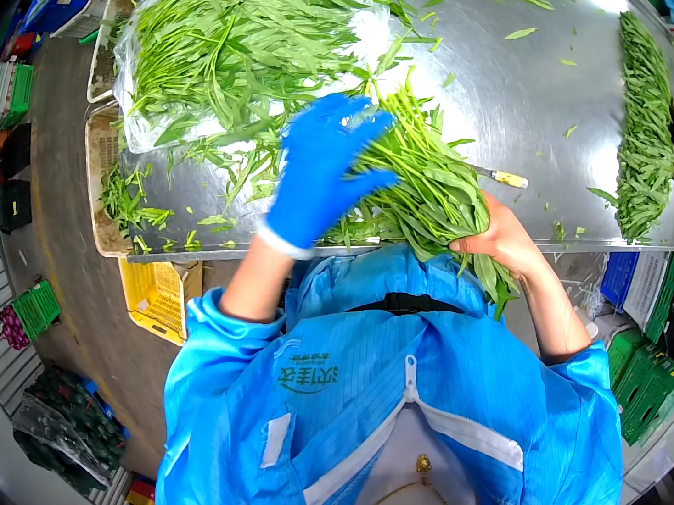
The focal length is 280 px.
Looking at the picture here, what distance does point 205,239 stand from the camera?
603 millimetres

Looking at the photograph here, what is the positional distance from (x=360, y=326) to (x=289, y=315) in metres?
0.33

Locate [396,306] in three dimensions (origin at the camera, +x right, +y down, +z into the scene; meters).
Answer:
(0.068, 0.062, 0.312)

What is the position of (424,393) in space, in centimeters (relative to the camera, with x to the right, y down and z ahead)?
(6.3, 10.4, 18.2)

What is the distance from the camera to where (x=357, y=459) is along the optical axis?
0.14 m

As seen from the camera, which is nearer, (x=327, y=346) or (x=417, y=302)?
(x=327, y=346)

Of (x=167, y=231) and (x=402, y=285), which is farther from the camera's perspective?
(x=167, y=231)

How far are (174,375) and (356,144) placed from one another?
0.34 m

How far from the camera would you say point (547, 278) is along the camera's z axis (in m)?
0.27

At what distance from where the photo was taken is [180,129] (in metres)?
0.49

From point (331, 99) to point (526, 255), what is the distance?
0.42 metres

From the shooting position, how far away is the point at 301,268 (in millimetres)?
702

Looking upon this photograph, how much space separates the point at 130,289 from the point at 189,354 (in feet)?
4.10

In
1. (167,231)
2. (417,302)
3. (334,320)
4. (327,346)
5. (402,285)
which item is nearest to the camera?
(327,346)

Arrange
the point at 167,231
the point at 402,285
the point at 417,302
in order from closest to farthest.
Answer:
the point at 417,302 < the point at 402,285 < the point at 167,231

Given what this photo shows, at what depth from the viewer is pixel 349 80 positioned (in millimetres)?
454

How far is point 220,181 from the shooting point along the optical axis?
22.06 inches

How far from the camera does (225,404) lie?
192 millimetres

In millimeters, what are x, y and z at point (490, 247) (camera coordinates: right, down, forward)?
(179, -7, 296)

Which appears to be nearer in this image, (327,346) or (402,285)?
(327,346)

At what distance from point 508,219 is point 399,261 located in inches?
6.48

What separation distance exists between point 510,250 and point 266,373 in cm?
30.2

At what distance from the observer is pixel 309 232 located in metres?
0.27
